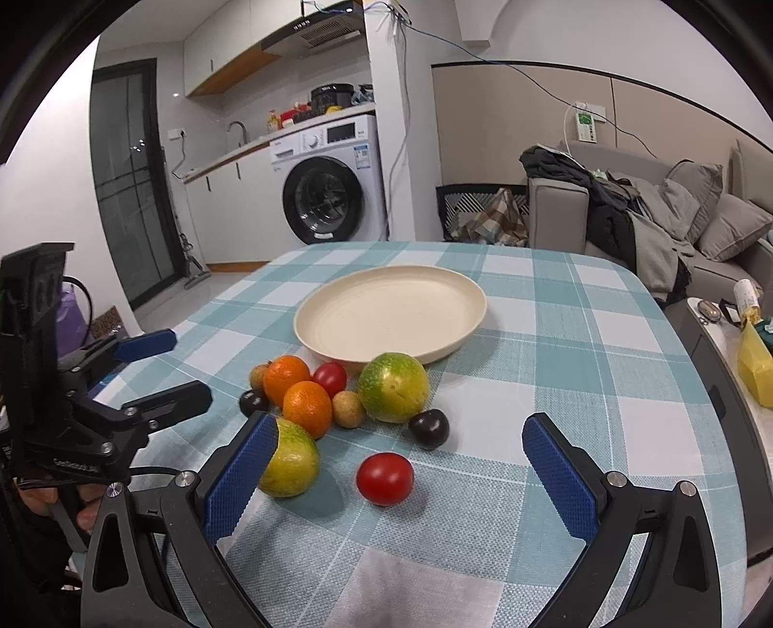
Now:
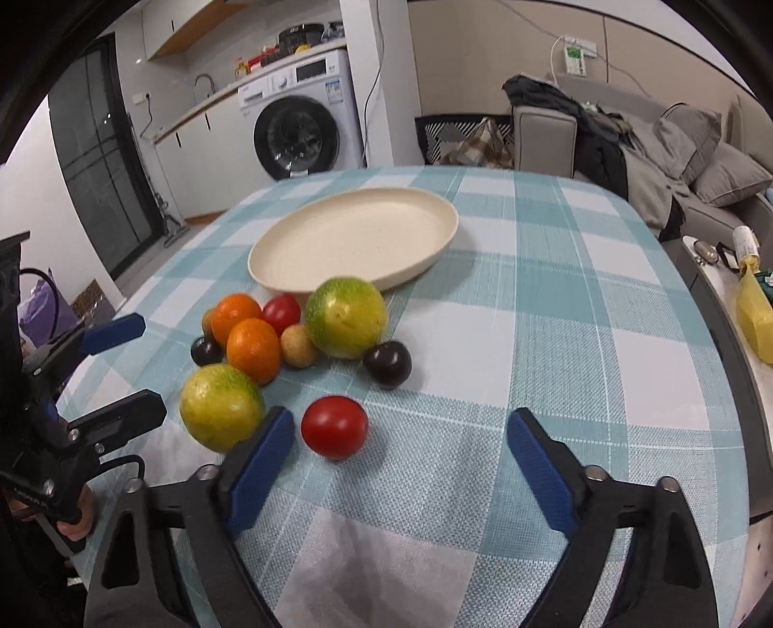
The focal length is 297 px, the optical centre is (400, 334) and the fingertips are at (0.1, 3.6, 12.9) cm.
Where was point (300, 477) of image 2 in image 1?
[349, 521]
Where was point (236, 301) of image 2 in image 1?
[290, 363]
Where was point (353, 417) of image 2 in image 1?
[403, 471]
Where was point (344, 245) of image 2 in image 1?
[382, 319]
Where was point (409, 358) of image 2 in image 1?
[448, 424]
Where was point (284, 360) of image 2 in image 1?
[335, 420]
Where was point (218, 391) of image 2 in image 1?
[284, 442]
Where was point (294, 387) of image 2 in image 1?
[342, 444]
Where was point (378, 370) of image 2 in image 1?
[421, 433]
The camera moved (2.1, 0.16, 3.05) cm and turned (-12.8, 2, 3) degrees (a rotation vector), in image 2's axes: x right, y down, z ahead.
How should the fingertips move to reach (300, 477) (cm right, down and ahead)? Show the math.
In image 1: (349, 521)
Lens distortion: too large to triangulate
Depth by eye ≈ 13.3 cm
Right of the camera ≈ -5.1 cm
Down from the camera ≈ 7.3 cm
Offset = (right, down, depth) − fingertips = (-5.1, 7.3, 13.3) − (0.1, 3.6, 12.9) = (-5.2, 3.7, 0.4) cm
Would the fingertips close on that exact spot? no
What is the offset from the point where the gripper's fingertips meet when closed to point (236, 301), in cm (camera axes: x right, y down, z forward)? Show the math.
In image 1: (290, 363)
Lens distortion: too large to triangulate
Depth by eye ≈ 17.8 cm
Right of the camera ≈ -11.1 cm
Down from the camera ≈ -2.2 cm
Offset = (right, down, depth) − fingertips = (-11.1, -2.2, 17.8) − (0.1, 3.6, 12.9) = (-11.2, -5.8, 4.9) cm
Would the fingertips close on that exact spot? no
